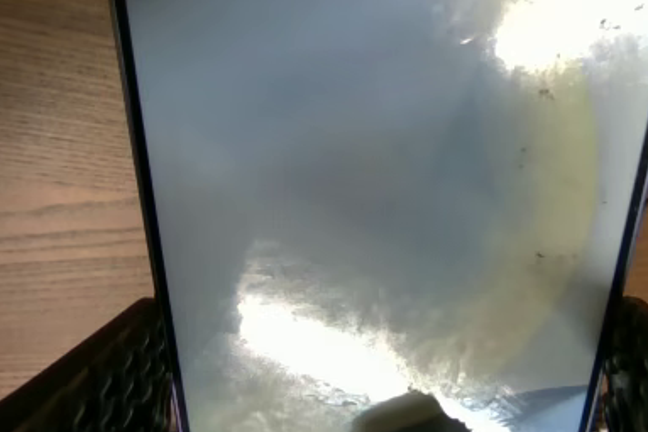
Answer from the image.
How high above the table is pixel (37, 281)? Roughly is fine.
It's 0 cm up.
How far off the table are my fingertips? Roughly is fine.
The tips are 19 cm up.
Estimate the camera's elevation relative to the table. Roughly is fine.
The camera is at 25 cm.
